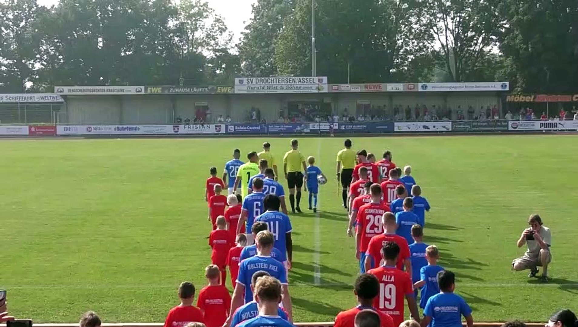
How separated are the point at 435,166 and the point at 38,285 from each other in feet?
72.8

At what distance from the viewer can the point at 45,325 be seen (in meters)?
9.07

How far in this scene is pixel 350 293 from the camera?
10891mm

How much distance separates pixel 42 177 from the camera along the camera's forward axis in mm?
28375

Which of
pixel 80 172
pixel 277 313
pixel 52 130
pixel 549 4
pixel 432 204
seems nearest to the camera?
pixel 277 313

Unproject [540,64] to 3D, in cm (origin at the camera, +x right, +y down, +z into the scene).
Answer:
(2829, -1119, 7669)

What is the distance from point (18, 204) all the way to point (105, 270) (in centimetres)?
1007

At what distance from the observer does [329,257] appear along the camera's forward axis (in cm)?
1359

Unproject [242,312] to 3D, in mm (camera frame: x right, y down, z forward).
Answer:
(-414, 1338, 6105)

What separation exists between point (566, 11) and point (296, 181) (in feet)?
222

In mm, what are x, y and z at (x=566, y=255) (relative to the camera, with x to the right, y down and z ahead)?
(5525, 1834, 13602)

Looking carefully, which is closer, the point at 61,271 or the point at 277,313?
the point at 277,313

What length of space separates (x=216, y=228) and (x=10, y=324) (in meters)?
5.88

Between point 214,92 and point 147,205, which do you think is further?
point 214,92

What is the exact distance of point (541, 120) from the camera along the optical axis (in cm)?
6072

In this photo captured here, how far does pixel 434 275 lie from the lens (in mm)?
8312

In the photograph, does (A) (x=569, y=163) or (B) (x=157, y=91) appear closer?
(A) (x=569, y=163)

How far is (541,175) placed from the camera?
26.9 meters

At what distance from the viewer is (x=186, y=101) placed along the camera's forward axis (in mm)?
69250

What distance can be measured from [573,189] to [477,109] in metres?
45.8

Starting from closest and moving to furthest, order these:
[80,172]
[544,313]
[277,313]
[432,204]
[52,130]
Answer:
[277,313] → [544,313] → [432,204] → [80,172] → [52,130]

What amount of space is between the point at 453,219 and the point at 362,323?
13.6 meters

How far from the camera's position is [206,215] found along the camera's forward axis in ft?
62.2
